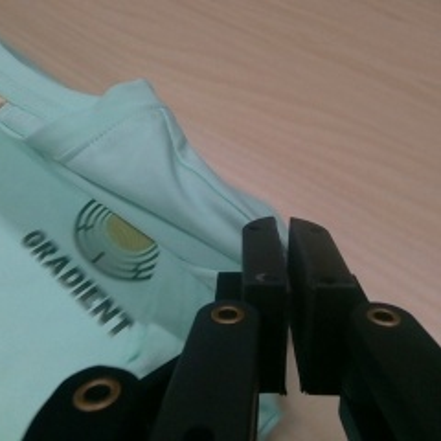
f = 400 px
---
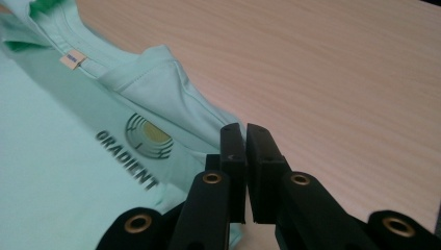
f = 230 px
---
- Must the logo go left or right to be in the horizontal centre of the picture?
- right
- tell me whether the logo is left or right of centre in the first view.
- left
